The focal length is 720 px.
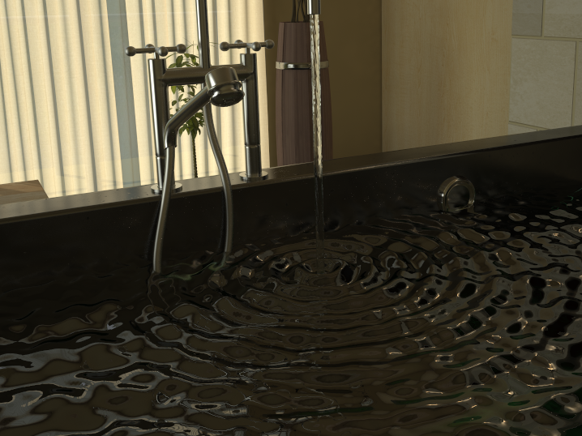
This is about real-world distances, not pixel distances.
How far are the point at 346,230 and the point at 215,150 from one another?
0.31 metres

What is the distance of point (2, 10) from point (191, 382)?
264 centimetres

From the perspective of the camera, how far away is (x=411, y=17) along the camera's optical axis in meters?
3.55

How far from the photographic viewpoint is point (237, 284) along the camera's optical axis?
44.9 inches

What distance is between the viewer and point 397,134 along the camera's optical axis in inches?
151

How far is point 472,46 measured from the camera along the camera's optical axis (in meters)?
3.16

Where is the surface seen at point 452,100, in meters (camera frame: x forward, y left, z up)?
(3.36, -0.77, 0.56)

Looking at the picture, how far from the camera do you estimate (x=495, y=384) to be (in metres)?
0.83

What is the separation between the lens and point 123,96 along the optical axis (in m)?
3.32

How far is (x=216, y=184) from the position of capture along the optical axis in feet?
4.22

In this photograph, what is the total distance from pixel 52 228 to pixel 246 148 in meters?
0.36

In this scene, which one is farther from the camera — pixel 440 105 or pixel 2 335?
pixel 440 105

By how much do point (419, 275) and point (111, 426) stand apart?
1.83ft

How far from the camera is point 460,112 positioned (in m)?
3.32

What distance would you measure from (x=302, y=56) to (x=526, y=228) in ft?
5.50

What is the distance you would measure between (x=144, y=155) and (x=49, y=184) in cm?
44

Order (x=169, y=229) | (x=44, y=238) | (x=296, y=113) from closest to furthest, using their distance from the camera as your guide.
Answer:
(x=44, y=238) < (x=169, y=229) < (x=296, y=113)

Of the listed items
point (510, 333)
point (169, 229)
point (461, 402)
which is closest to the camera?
point (461, 402)

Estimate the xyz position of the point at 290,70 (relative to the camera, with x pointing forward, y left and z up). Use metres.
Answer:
(2.85, 0.00, 0.59)

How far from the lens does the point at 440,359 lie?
88 centimetres

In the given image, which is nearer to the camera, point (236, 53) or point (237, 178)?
point (237, 178)

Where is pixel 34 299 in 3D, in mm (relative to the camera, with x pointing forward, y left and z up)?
(1122, 386, -122)

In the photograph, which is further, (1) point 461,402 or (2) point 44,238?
(2) point 44,238
